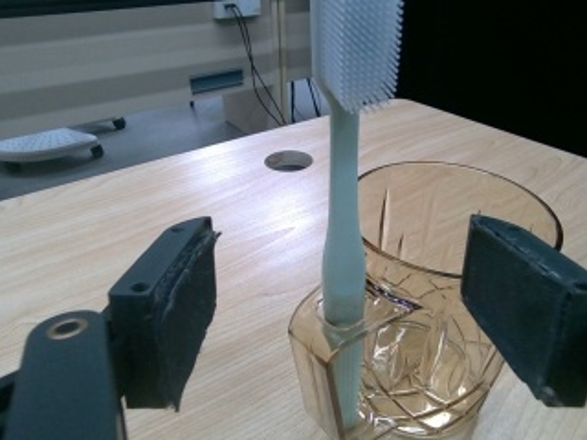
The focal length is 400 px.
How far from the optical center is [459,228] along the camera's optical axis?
0.185 metres

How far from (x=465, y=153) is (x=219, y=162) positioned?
0.262 m

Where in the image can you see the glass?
(450, 220)

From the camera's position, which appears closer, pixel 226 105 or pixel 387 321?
pixel 387 321

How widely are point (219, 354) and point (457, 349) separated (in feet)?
0.421

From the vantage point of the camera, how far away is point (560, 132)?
3.686 ft

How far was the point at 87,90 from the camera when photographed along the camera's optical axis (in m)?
1.372

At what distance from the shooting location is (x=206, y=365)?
211mm

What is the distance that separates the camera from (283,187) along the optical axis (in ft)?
1.218

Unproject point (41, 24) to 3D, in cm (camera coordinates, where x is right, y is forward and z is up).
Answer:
(-77.0, 121.7, 59.7)

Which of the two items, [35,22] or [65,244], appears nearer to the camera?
[65,244]

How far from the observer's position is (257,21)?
1564 mm

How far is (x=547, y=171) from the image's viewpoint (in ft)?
1.256

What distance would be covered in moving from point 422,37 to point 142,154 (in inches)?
55.45

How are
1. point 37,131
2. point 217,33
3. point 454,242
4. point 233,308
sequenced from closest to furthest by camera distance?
1. point 454,242
2. point 233,308
3. point 37,131
4. point 217,33

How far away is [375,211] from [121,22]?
1.450m

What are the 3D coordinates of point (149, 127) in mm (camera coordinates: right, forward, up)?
(-841, 2336, 542)

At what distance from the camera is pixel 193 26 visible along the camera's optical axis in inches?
57.15

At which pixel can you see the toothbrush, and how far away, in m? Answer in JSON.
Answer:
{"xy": [343, 248], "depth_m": 0.107}
